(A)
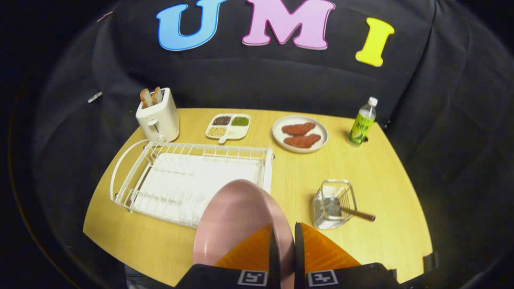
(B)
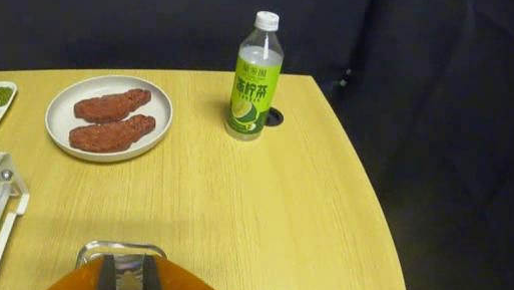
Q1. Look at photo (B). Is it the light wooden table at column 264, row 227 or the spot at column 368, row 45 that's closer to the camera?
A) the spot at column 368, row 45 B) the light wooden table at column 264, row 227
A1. B)

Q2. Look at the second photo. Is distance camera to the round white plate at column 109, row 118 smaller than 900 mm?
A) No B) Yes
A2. B)

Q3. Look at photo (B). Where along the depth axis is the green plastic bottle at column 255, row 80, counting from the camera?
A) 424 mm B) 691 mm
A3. A)

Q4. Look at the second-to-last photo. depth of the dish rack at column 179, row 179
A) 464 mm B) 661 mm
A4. A)

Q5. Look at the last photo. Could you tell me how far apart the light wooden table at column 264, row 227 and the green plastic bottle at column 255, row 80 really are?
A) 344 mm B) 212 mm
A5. B)

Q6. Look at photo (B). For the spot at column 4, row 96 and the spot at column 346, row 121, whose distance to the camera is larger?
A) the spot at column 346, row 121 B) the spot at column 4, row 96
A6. A)

